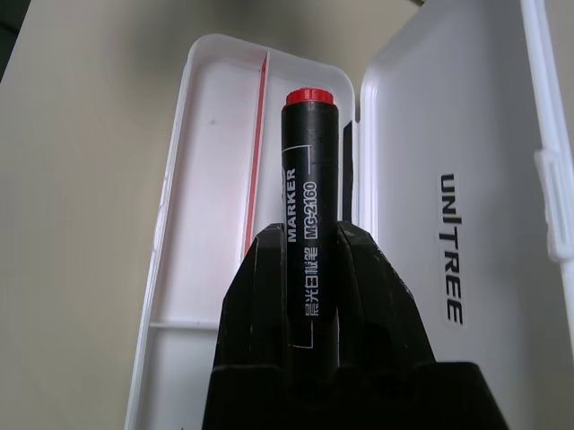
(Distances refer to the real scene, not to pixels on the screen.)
Operator: How far does the spot at pixel column 35, row 326 sit from the spot at pixel column 125, row 154? No need to be exact. Spell it out.
Robot: eight centimetres
Operator: How much distance separates the camera from the spot at pixel column 382, row 29? No need to be exact. Spell it out.
Robot: twenty-two centimetres
Operator: Which would the camera see as farther away: the spot at pixel column 112, row 279 or the spot at pixel column 539, row 191?
Robot: the spot at pixel column 112, row 279
